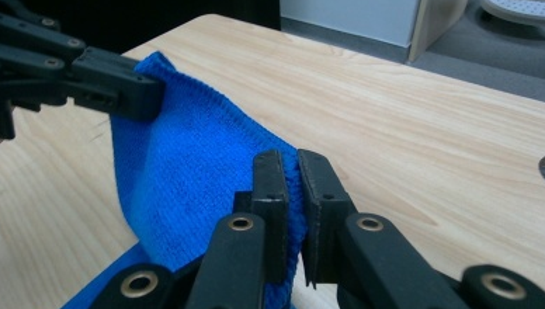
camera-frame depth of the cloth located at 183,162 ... 5 in
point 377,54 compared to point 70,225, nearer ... Point 70,225
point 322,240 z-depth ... 3 in
